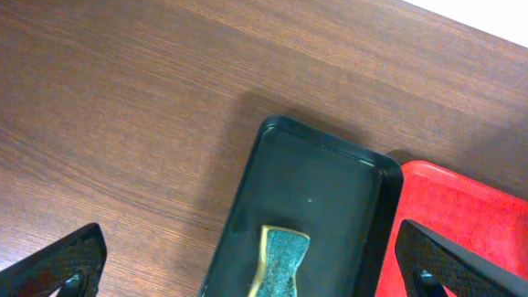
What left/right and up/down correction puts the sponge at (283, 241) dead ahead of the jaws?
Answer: right: 35 millimeters; down: 190 millimeters
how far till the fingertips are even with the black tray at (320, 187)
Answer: 243 millimeters
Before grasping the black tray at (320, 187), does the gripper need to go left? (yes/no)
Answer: no
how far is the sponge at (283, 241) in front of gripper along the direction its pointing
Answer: 180 millimeters
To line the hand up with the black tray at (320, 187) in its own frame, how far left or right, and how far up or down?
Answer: right: 87 millimeters; down: 160 millimeters
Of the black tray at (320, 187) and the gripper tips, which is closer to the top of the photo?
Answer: the black tray at (320, 187)
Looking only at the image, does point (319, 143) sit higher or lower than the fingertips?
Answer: higher
